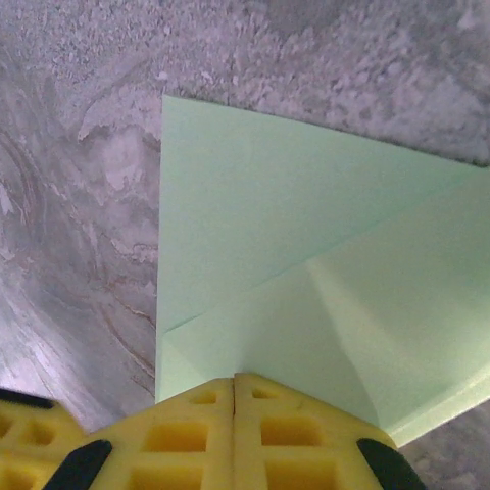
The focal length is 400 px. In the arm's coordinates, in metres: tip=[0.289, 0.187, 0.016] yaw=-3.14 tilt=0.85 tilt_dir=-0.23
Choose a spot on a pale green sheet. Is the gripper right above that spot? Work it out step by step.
Pale green sheet: pixel (423, 313)
Going straight down, the gripper lands at: (243, 391)
Gap right in the image ≈ 0.039 m
Gap up in the image ≈ 0.034 m
Image right, in the arm's axes = (cos(yaw), sin(yaw)) = (cos(-3.14), sin(-3.14)) = (-1.000, -0.002)
Image up, in the arm's axes = (-sin(yaw), cos(yaw)) = (0.002, -1.000)
Move = gap right × image right + gap up × image up = 0.039 × (-1.000, -0.002) + 0.034 × (0.002, -1.000) = (-0.039, -0.034) m
Goal = tip + move = (0.289, 0.187) + (-0.039, -0.034) = (0.250, 0.153) m
Length of the move = √((-0.039)² + (-0.034)²) = 0.052 m
Lined up (within 0.02 m)? 0.052 ≥ 0.02, so no
